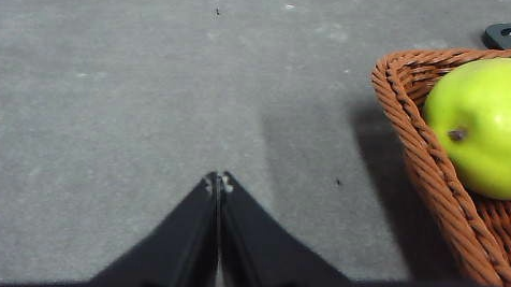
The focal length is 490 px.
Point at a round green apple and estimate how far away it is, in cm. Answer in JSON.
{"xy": [487, 111], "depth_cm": 23.2}
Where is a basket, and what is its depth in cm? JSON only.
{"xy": [491, 247], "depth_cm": 18.1}
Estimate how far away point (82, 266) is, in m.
0.248
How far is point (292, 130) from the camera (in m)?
0.340
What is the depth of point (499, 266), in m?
0.175
